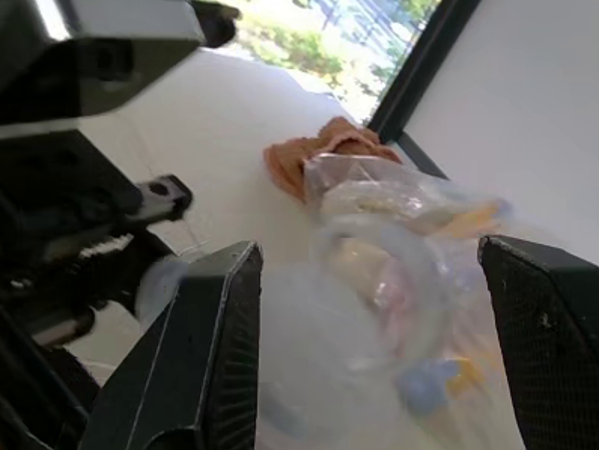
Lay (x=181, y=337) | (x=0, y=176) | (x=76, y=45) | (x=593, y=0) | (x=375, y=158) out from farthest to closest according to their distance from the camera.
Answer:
(x=593, y=0)
(x=375, y=158)
(x=0, y=176)
(x=76, y=45)
(x=181, y=337)

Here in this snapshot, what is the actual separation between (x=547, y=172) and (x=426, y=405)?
433 millimetres

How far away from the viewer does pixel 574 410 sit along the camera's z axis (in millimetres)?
69

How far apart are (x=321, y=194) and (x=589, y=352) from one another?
479 millimetres

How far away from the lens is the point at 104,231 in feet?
0.517

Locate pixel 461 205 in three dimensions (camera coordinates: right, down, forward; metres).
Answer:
(0.150, -0.018, 0.554)

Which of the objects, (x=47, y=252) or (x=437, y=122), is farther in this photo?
(x=437, y=122)

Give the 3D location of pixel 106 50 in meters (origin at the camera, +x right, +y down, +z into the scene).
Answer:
(-0.036, -0.033, 0.111)

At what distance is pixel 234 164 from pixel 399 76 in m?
0.343

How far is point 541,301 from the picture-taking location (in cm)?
7.7

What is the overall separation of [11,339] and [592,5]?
2.491 feet

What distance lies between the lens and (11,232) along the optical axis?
13.7 centimetres

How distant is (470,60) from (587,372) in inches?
32.34

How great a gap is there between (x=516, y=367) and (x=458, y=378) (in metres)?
0.367

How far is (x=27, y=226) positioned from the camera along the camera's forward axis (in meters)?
0.137

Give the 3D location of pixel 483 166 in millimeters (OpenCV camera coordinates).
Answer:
(247, -79, 800)

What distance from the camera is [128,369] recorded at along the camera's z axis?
6.7 centimetres

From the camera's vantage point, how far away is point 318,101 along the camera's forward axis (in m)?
0.911

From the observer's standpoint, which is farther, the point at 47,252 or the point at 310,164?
the point at 310,164

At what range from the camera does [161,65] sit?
5.10 inches

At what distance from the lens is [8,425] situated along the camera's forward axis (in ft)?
0.426

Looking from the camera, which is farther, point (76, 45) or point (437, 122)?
point (437, 122)

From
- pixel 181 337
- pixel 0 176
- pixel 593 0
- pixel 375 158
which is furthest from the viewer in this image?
pixel 593 0
